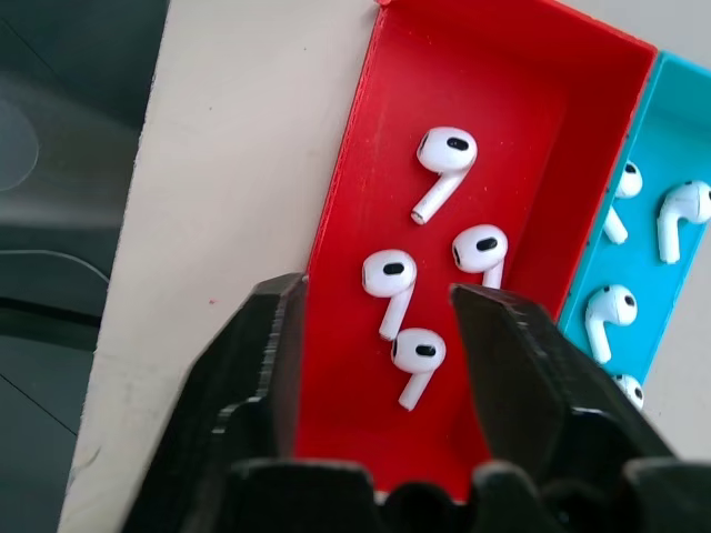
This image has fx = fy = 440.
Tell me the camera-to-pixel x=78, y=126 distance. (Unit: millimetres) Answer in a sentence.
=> Pixel x=78, y=126 sits about 272mm away.
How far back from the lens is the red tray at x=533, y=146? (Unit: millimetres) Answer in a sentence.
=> The red tray at x=533, y=146 sits about 151mm away.
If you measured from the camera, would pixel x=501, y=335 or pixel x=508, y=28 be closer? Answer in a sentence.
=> Pixel x=501, y=335 is the nearer one.
